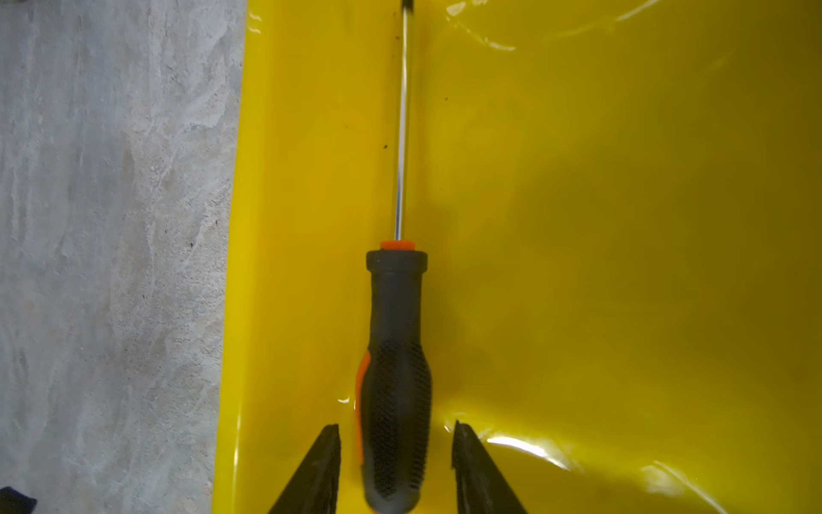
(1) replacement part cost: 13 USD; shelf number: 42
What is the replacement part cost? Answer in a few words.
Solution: 13 USD
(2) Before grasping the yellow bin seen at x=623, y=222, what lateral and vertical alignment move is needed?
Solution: 82 mm right, then 54 mm up
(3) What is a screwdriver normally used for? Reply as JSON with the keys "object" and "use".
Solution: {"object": "screwdriver", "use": "turning screws to tighten or loosen them"}
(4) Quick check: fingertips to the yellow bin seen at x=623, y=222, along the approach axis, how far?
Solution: 38 mm
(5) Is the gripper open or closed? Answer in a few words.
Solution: It is open.
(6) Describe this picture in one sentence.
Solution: A screwdriver with a black and orange handle lies on a shiny yellow surface beside a grey, stone-like surface, with dark gripper fingers at the bottom edge.
